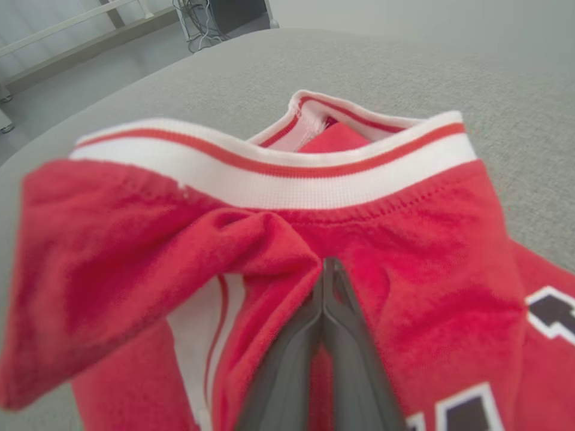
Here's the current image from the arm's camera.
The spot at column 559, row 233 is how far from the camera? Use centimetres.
11.1 centimetres

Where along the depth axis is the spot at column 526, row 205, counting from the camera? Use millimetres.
125 millimetres

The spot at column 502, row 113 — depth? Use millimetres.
172 millimetres

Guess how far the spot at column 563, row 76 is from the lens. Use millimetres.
185 millimetres

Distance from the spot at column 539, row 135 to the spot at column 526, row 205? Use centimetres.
6.1 centimetres

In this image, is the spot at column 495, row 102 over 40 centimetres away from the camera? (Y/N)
N

